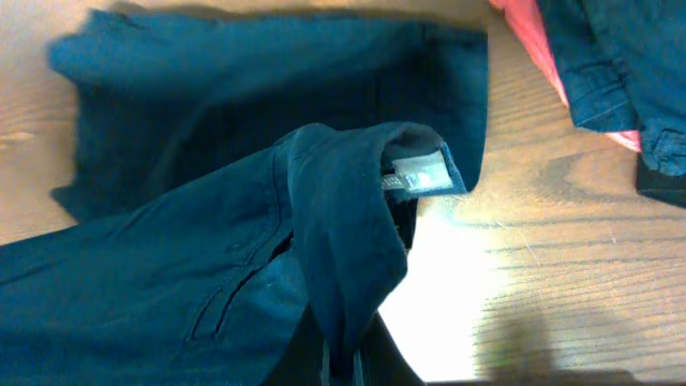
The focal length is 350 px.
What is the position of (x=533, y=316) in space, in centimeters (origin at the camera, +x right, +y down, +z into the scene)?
(17.2, 11.2, 30.8)

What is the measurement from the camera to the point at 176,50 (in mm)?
388

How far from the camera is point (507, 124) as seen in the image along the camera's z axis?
0.299 m

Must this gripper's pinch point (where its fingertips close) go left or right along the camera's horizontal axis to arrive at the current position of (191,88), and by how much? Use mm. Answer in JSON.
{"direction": "left", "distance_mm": 167}

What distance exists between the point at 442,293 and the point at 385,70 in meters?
0.218

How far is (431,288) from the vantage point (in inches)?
13.11

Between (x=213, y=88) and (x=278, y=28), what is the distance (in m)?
0.097

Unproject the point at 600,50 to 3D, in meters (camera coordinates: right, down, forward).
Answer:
(0.193, -0.104, 0.255)

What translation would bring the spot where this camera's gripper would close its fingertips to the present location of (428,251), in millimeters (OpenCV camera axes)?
(84, 22, 236)

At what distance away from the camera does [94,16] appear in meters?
0.424

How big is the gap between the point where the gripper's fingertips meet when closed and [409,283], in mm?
260

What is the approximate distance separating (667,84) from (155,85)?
0.471 meters

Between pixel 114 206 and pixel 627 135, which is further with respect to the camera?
pixel 114 206

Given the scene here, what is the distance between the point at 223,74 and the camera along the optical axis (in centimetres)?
37.6

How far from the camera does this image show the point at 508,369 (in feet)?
1.045

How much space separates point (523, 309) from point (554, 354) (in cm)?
4.7

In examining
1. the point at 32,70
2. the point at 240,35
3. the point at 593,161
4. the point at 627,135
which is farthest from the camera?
the point at 32,70

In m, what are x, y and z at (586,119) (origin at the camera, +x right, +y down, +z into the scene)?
(0.185, -0.054, 0.258)

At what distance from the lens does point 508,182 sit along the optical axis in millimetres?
303

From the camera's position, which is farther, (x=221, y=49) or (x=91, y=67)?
(x=91, y=67)

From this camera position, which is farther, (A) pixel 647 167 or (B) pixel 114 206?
(B) pixel 114 206

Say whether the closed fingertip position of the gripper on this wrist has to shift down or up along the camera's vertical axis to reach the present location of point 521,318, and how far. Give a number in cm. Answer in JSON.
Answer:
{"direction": "down", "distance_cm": 8.0}

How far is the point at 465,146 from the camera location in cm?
31.0

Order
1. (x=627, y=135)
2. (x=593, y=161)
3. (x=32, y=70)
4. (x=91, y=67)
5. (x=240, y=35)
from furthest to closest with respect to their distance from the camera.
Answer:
(x=32, y=70) > (x=91, y=67) > (x=240, y=35) > (x=593, y=161) > (x=627, y=135)

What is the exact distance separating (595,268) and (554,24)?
20.0 centimetres

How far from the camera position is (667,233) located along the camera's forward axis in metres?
0.272

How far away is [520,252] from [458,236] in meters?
0.054
